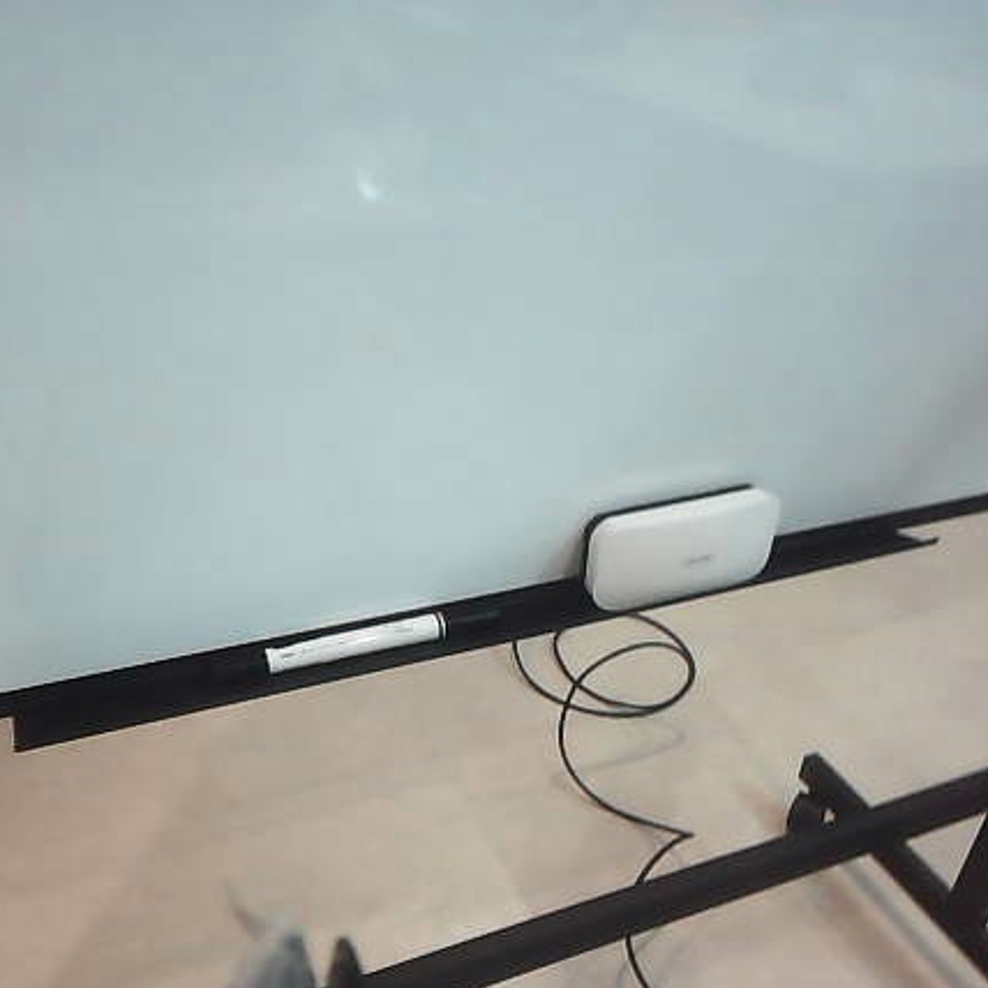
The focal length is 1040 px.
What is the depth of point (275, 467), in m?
0.54
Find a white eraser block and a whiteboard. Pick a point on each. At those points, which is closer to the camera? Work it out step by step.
White eraser block: pixel (700, 543), depth ≈ 64.6 cm
Whiteboard: pixel (105, 335), depth ≈ 47.3 cm
Compare the depths: 47.3 < 64.6
Answer: whiteboard
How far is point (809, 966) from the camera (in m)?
1.22
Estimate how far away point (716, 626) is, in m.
1.77
